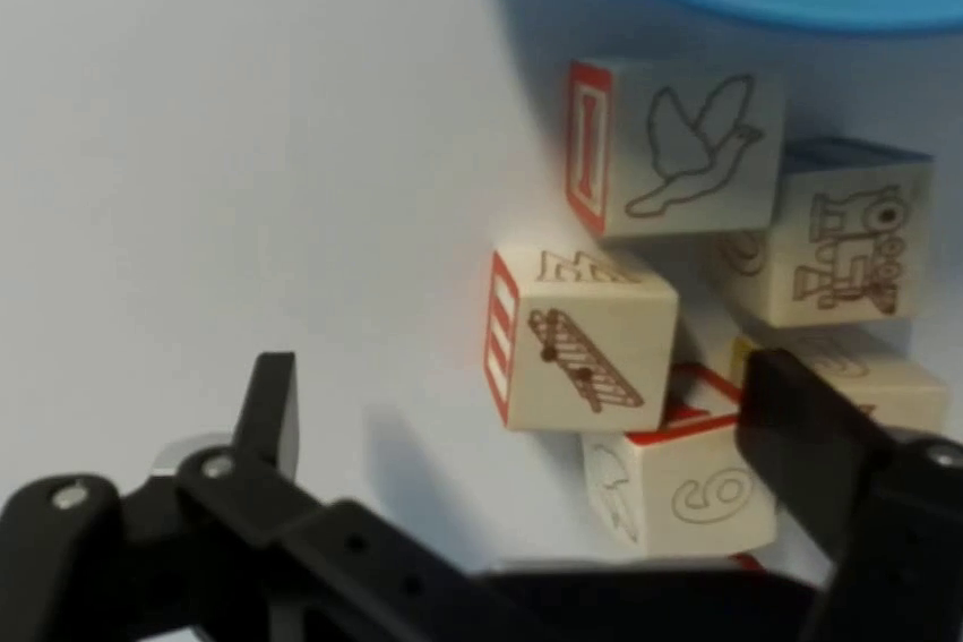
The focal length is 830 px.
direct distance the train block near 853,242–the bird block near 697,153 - 3.5 cm.
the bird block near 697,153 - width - 3.8 cm.
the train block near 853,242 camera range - 15.1 cm.
